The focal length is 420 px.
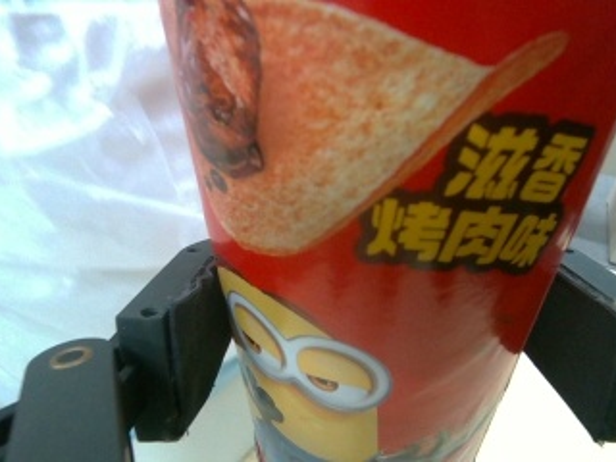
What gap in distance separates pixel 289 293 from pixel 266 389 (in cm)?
2.7

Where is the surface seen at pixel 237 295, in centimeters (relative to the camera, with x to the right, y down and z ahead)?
(-1.1, 1.0, 6.9)

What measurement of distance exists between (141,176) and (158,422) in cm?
6.6

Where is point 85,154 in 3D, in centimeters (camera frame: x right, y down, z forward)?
(-5.4, -1.9, 10.5)

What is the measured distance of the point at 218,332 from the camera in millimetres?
83

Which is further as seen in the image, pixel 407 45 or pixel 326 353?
pixel 326 353

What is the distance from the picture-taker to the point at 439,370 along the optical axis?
0.064 m

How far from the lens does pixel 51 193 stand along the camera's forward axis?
0.108 meters

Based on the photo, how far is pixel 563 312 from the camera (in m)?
0.078

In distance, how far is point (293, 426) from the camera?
0.078m

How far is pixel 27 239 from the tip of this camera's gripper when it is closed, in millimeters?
91

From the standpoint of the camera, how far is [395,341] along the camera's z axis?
60 mm

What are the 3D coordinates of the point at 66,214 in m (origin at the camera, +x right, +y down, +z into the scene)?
(-0.062, -0.004, 0.112)

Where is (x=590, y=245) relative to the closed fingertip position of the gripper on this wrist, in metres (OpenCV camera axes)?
(1.066, 0.049, 1.418)

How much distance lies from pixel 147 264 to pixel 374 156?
3.85 inches

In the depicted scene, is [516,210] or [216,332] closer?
[516,210]

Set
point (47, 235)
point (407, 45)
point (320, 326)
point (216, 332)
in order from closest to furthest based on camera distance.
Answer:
1. point (407, 45)
2. point (320, 326)
3. point (216, 332)
4. point (47, 235)

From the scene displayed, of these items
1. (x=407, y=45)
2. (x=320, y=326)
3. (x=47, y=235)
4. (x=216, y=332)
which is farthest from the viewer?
(x=47, y=235)

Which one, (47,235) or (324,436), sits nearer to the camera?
(324,436)

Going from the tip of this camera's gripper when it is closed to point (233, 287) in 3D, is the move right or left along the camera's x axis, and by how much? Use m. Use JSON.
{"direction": "left", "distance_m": 0.028}

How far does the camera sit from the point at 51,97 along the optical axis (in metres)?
0.099

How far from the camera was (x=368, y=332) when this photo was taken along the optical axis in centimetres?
5.9

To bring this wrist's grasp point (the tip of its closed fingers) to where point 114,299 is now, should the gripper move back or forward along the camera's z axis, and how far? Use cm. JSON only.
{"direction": "forward", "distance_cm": 2.1}

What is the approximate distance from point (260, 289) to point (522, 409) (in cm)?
28.6

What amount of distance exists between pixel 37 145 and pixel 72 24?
0.029m

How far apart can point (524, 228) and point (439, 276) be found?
0.040 feet

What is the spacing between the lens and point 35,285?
0.124 m
